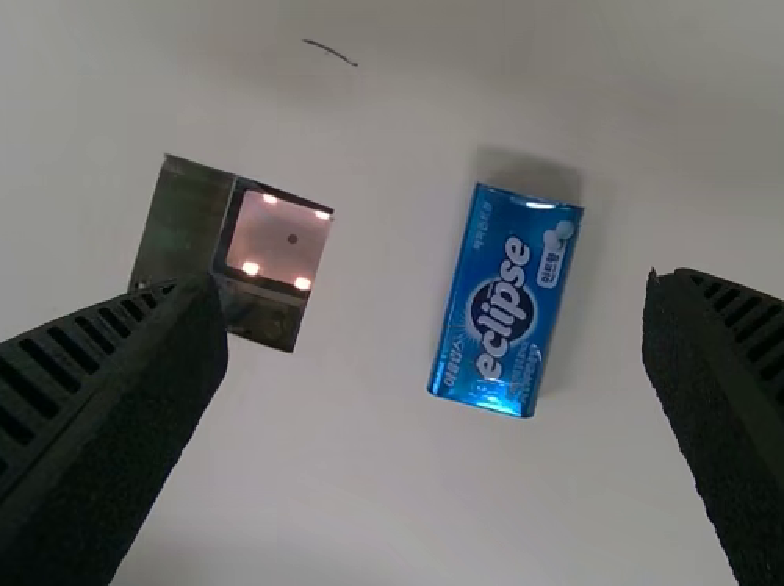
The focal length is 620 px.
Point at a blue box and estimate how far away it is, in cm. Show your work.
Location: (507, 302)
Edges: (477, 407), (529, 198)
Apparent size = sqrt((529 - 477)^2 + (407 - 198)^2) = 215 px
Physical size ≈ 7.4 cm
Depth = focal length * physical size / apparent size = 620 * 7.4 / 215 = 21.3 cm
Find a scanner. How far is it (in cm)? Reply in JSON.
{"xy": [277, 246], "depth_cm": 23.4}
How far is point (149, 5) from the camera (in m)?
0.23
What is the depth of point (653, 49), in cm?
22.3
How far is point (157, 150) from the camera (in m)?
0.23
